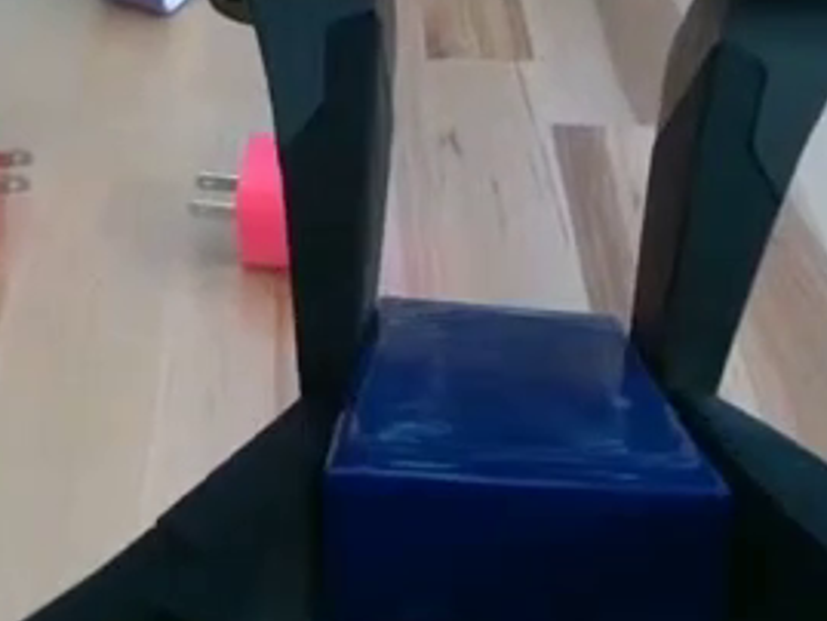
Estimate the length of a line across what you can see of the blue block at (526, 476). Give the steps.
Actual span ~ 3.4 cm
Opposite edges: (328, 462), (727, 492)
Span in pixels = sqrt((727 - 328)**2 + (492 - 462)**2) = 400 px
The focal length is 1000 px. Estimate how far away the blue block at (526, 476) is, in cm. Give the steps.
Depth = focal length * actual span / span in pixels = 1000 * 3.4 / 400 = 8.5 cm
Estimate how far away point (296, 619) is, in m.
0.074
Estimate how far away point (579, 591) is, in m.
0.085
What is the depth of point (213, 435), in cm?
28.0
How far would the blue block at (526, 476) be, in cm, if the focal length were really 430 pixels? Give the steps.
Depth = focal length * actual span / span in pixels = 430 * 3.4 / 400 = 3.7 cm
